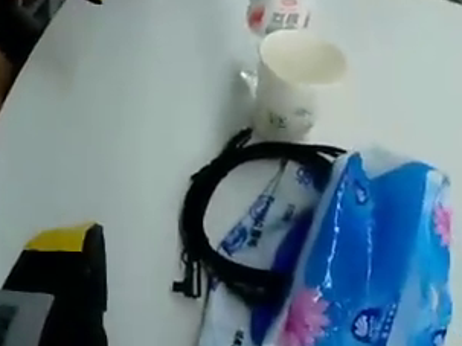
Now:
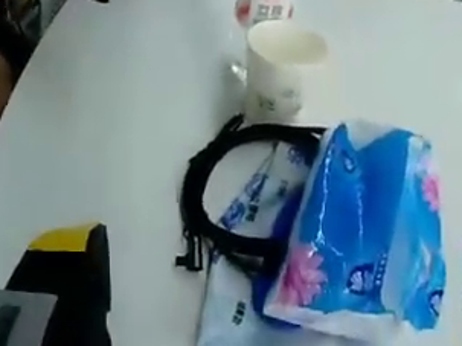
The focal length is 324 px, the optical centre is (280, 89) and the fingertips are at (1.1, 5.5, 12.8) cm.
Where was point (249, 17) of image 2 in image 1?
[262, 25]
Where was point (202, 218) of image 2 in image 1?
[202, 243]
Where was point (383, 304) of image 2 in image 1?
out of view
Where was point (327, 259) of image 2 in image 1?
[332, 305]
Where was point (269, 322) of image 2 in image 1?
out of view
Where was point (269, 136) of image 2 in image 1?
[277, 154]
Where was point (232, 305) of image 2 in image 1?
[230, 335]
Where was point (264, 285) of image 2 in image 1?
[264, 319]
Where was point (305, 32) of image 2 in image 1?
[322, 44]
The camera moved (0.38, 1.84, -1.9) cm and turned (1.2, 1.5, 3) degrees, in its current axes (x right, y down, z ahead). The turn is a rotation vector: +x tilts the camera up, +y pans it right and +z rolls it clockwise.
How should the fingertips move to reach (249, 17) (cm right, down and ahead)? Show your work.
In image 1: (262, 25)
Lens distortion: small
Without the rotation = (262, 25) rotated by (-1.2, -1.5, -3) degrees = (250, 33)
Disparity in y = 33 - 17 = 16 px
Pixels from centre = 33 - 89 = -56 px
Depth = (focal length * move down - pixels from centre * move ahead) / disparity = (324 * 1.84 - (-56) * (-1.9)) / 16 = (596.16 - 106.4) / 16 = 489.76 / 16 = 30.6 cm
Right of the camera = (x - centre x) * depth / focal length = (249 - 280) * 30.6 / 324 = -2.9 cm
Down from the camera = (y - centre y) * depth / focal length = (17 - 89) * 30.6 / 324 = -6.8 cm
Offset = (right, down, depth) - fingertips = (-2.9, -6.8, 30.6) - (1.1, 5.5, 12.8) = (-4.0, -12.3, 17.8) cm
Is that point where the fingertips would close? no
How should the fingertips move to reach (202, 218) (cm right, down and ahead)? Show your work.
In image 1: (202, 243)
Lens distortion: too large to triangulate
Estimated depth: about 20.8 cm
Right of the camera: about -5.5 cm
Down from the camera: about 9.0 cm
Offset = (right, down, depth) - fingertips = (-5.5, 9.0, 20.8) - (1.1, 5.5, 12.8) = (-6.6, 3.5, 8.0) cm
Is that point where the fingertips would close? no
